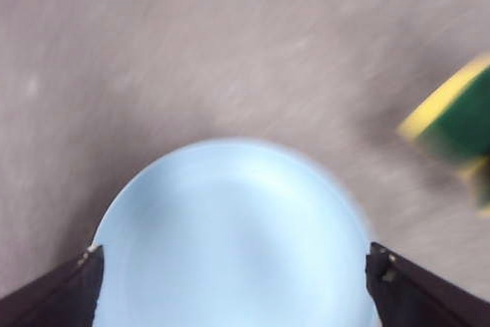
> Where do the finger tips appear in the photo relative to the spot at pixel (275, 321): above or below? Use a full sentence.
In the photo, the finger tips are above the spot at pixel (275, 321).
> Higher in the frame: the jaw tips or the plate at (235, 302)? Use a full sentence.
In the frame, the jaw tips appear higher than the plate at (235, 302).
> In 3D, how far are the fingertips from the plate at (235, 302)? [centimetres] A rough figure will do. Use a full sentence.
The distance from the fingertips to the plate at (235, 302) is 19 cm.
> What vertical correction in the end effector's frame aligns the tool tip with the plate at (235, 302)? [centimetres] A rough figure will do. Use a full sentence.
The up/down move of the end effector in its own frame that lines it up with the plate at (235, 302) is 13 cm down.
